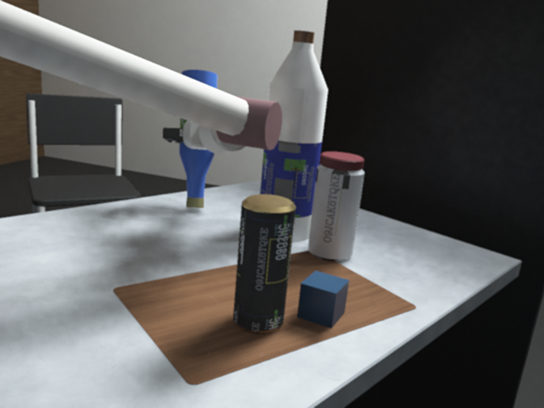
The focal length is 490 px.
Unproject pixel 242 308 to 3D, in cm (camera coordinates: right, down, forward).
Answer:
(-2.9, 10.4, 49.3)

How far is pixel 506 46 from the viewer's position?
88.2 centimetres

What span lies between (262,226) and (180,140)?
15.14 inches

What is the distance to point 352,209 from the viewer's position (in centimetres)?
67.6

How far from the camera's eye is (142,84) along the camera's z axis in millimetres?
500

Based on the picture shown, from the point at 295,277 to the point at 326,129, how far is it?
25.13 inches

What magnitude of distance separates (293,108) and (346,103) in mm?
481

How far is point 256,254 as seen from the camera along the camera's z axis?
0.471 meters

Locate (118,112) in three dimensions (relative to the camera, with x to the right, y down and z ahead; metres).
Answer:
(-0.760, -0.457, 2.501)

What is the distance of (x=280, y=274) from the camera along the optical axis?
1.583 feet

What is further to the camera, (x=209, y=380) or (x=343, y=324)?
(x=343, y=324)

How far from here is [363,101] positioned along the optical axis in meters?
1.116

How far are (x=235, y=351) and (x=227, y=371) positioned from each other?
32 mm

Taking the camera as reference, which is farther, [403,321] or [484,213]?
[484,213]

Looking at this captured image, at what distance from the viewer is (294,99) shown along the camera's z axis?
0.699m

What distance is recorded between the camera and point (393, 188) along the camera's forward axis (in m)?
1.093

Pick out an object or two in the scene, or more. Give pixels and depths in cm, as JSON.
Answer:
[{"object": "bottle", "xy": [297, 131], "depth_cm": 71.1}, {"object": "jar", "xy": [336, 206], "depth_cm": 66.9}, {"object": "block", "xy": [322, 299], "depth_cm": 51.7}, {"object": "can", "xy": [263, 262], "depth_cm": 47.3}]

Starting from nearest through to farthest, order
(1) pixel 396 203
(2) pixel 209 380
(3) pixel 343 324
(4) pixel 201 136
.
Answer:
1. (2) pixel 209 380
2. (3) pixel 343 324
3. (4) pixel 201 136
4. (1) pixel 396 203
